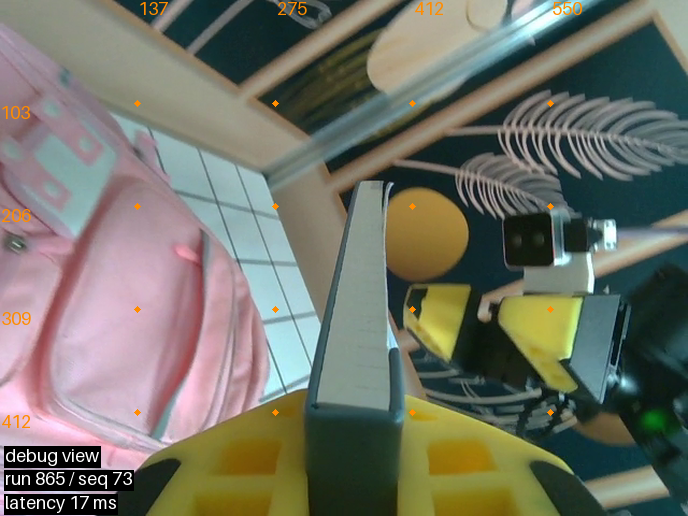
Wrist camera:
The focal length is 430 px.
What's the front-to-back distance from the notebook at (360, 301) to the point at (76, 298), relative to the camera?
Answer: 8.1 inches
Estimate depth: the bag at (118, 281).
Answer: 13.2 inches
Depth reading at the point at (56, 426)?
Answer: 10.3 inches
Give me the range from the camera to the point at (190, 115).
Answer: 25.4 inches
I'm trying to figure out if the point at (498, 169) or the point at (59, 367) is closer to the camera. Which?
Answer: The point at (59, 367)
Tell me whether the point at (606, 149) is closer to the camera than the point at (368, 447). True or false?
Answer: False
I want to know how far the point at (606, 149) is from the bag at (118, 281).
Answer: 29.8 inches
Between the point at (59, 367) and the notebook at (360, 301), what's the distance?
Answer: 10.4 inches
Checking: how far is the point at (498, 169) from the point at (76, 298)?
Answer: 27.7 inches
